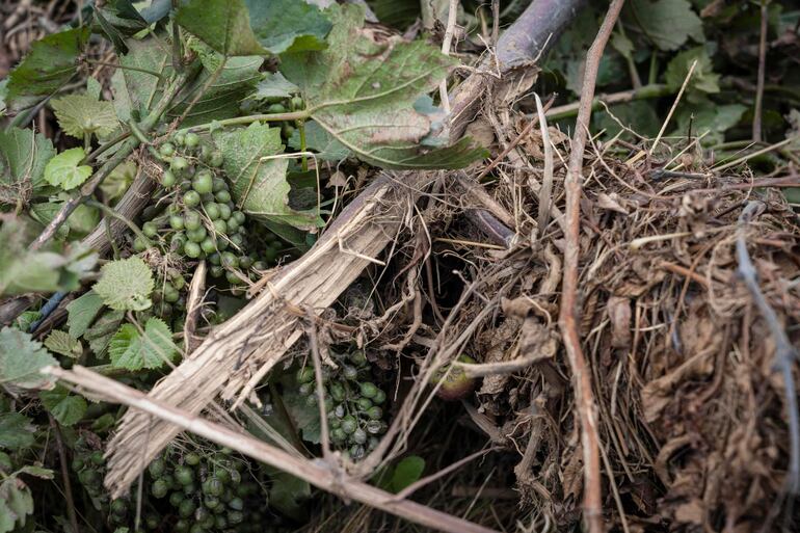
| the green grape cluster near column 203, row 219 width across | 8 centimeters |
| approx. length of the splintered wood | 31 centimeters |
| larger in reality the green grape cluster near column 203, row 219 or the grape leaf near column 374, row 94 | the grape leaf |
